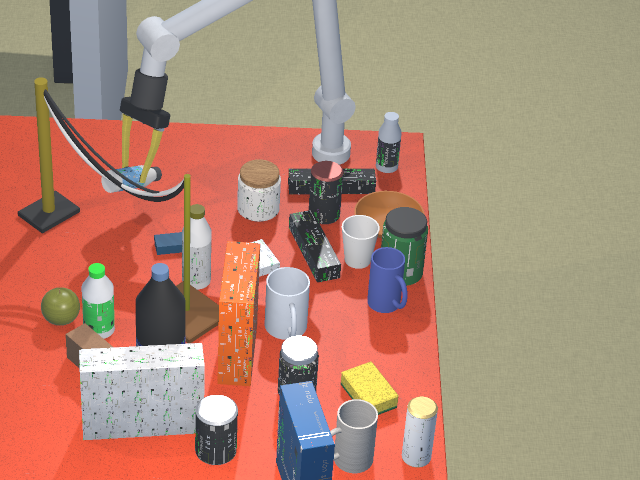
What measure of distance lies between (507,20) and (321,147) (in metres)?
1.790

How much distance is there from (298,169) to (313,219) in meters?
0.164

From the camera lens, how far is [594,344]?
4.383 meters

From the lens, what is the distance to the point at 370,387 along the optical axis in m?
3.282

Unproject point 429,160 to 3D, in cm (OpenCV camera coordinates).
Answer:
(30.1, -21.8, 490.2)

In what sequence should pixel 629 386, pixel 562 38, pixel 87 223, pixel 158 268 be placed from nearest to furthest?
pixel 158 268 < pixel 87 223 < pixel 629 386 < pixel 562 38

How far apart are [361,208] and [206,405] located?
0.722 metres

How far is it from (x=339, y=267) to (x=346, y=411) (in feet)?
1.492

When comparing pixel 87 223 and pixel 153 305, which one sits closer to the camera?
pixel 153 305

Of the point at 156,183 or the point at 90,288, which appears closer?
the point at 90,288

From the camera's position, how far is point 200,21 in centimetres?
348.3

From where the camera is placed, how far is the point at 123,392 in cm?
312.4

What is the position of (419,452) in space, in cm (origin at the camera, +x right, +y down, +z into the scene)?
(17.6, 37.5, 315.2)

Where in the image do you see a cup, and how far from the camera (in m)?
[359,240], 3.515 m

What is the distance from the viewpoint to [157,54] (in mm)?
3488

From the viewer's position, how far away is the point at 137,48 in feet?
17.164

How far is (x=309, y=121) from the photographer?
500.7 centimetres

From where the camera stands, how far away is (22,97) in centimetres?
502.3
